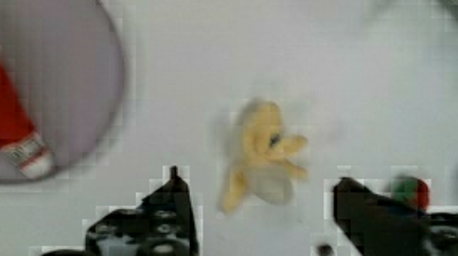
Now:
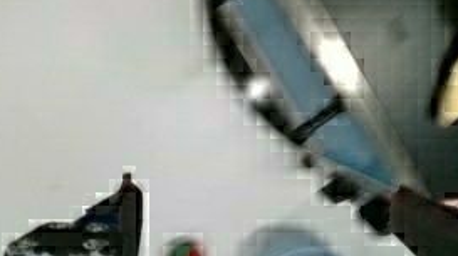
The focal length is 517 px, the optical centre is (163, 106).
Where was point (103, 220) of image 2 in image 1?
on the gripper
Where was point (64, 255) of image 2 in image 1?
on the gripper
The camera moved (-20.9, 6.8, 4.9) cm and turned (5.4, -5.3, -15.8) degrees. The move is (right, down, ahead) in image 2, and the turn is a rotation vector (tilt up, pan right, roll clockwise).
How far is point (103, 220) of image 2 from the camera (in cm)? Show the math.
In image 1: it moves with the camera, so can't triangulate
Estimated depth ≈ 12.9 cm
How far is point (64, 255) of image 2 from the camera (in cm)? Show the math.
In image 1: it moves with the camera, so can't triangulate
Estimated depth ≈ 11.1 cm
